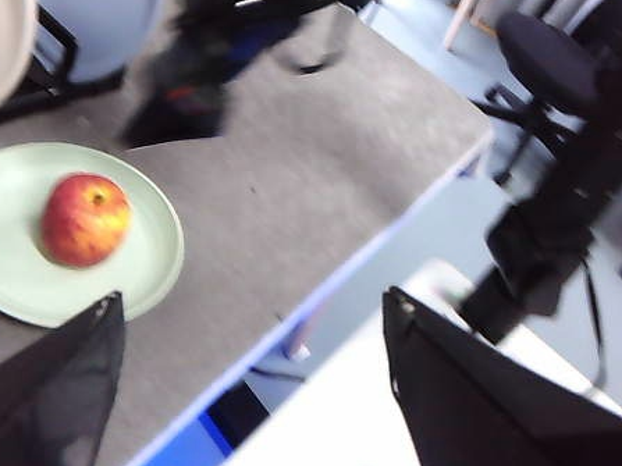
the apple lateral position vs fingertips: 5 inches to the left
the apple offset from the jaw tips along pointing direction: 14 inches
